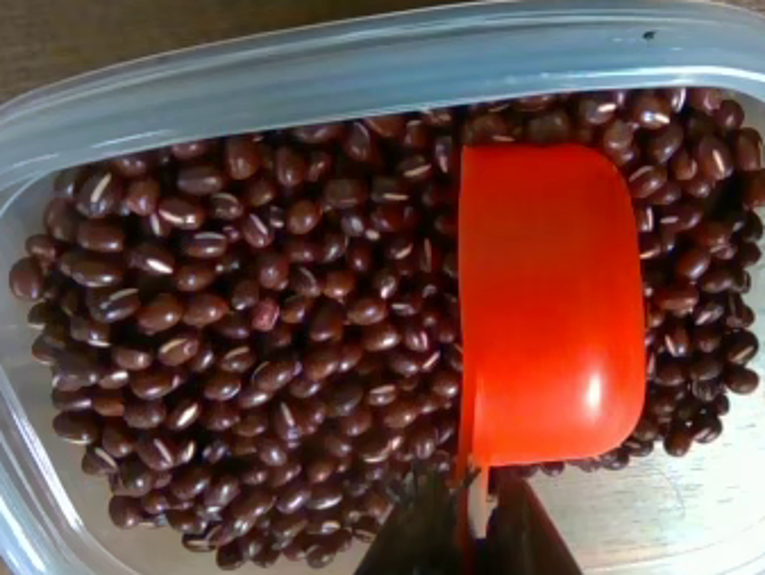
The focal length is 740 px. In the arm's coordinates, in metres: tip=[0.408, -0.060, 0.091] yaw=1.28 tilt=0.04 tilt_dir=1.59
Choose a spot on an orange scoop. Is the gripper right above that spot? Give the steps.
Orange scoop: pixel (548, 264)
Going straight down, the gripper lands at: (473, 414)
Gap right in the image ≈ 0.011 m
Gap up in the image ≈ 0.021 m
Image right, in the arm's axes = (cos(yaw), sin(yaw)) = (cos(1.28), sin(1.28)) = (0.287, 0.958)
Image up, in the arm's axes = (-sin(yaw), cos(yaw)) = (-0.958, 0.287)
Move = gap right * image right + gap up * image up = 0.011 * (0.287, 0.958) + 0.021 * (-0.958, 0.287) = (-0.017, 0.017) m
Target = tip + move = (0.408, -0.060) + (-0.017, 0.017) = (0.391, -0.043) m
Length of the move = sqrt((-0.017)^2 + 0.017^2) = 0.024 m
Lined up (within 0.02 m)? 0.024 >= 0.02, so no
